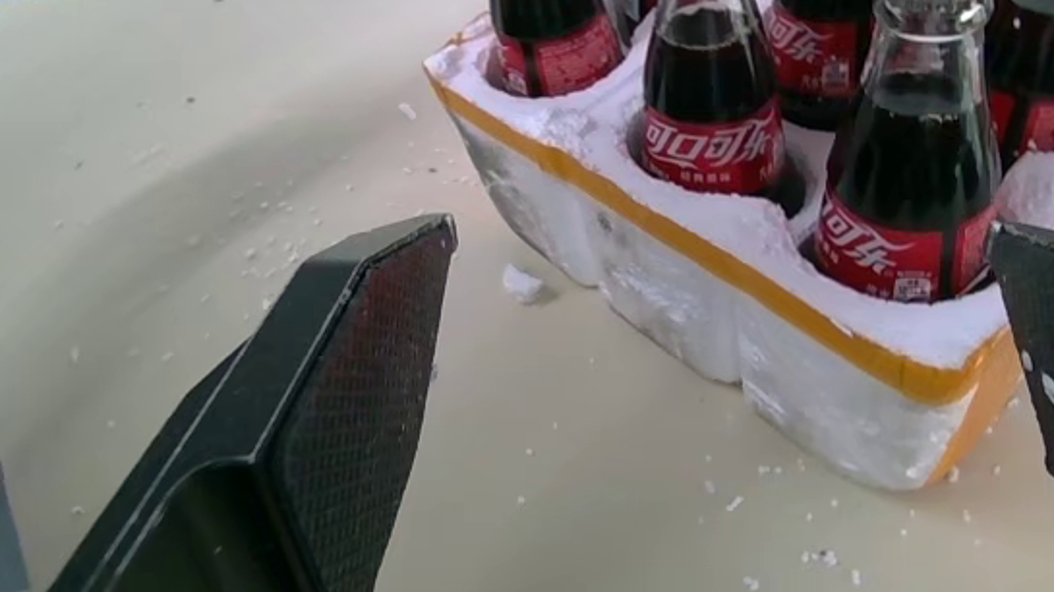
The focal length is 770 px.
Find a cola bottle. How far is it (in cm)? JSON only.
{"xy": [909, 209], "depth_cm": 20.1}
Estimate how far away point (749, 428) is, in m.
0.29
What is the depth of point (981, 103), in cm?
19.6
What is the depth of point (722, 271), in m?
0.23
